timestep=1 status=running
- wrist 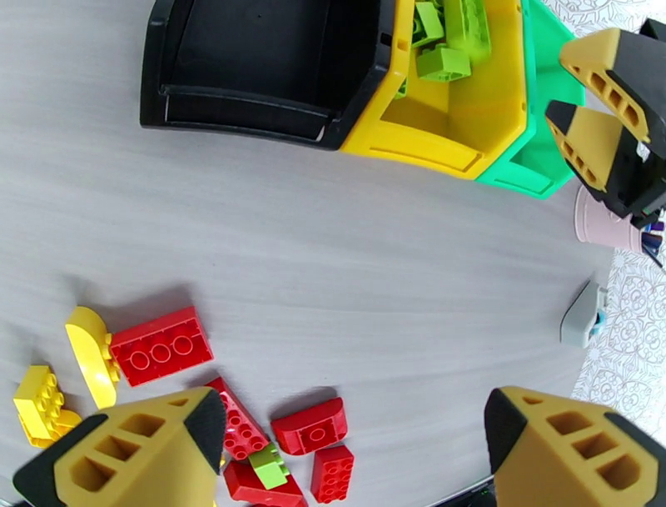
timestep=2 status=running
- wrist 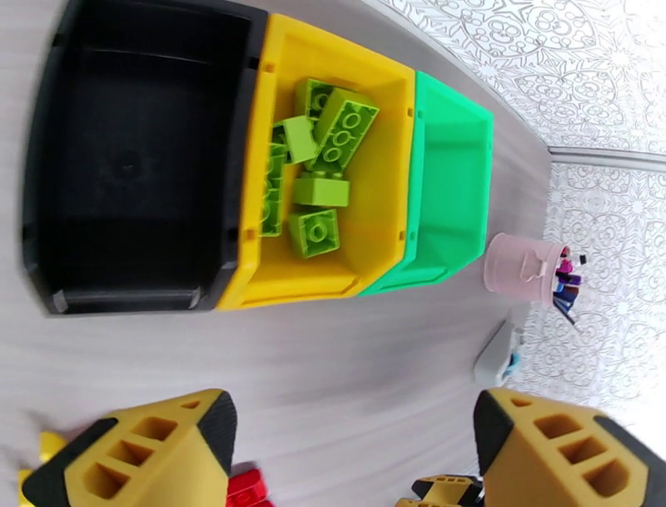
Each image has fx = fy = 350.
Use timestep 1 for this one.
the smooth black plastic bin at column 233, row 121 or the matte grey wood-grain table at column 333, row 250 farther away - The matte grey wood-grain table.
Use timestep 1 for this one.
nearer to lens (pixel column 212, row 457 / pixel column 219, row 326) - Pixel column 212, row 457.
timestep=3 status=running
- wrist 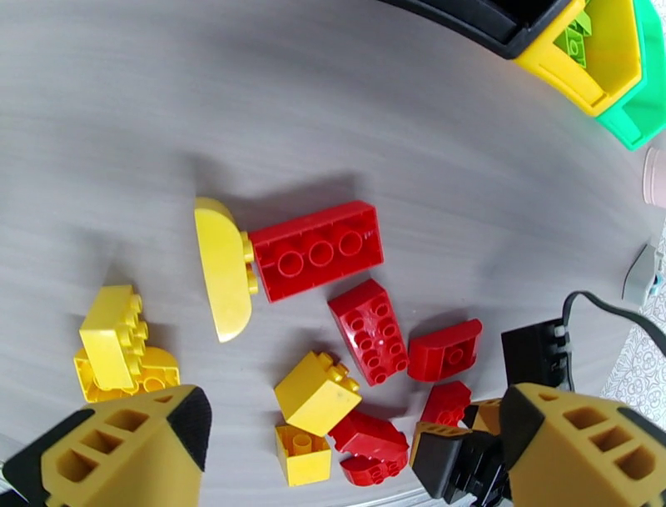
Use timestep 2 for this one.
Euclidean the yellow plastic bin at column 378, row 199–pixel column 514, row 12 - 0.27 meters.
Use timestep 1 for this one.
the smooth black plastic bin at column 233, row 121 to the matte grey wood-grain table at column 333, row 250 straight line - 0.12 meters.
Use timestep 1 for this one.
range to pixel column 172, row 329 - 0.19 meters.
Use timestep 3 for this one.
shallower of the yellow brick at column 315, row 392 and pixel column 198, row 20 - Pixel column 198, row 20.
